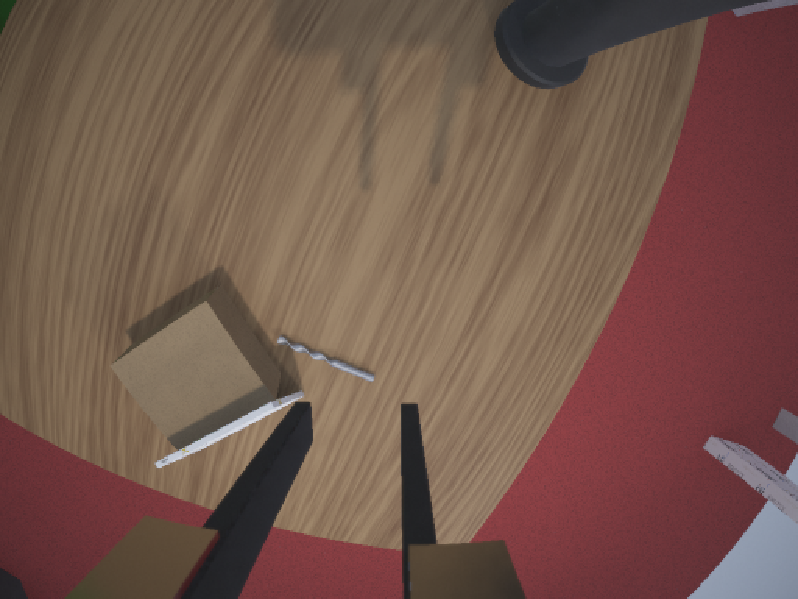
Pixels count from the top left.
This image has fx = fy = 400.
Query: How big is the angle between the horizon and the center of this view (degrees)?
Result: ~70 degrees
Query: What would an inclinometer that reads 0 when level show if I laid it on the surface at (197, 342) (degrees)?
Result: ~0 degrees
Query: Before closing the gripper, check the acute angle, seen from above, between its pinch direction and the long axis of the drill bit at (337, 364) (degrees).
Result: ~29 degrees
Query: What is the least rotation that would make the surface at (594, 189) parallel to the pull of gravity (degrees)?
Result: ~90 degrees
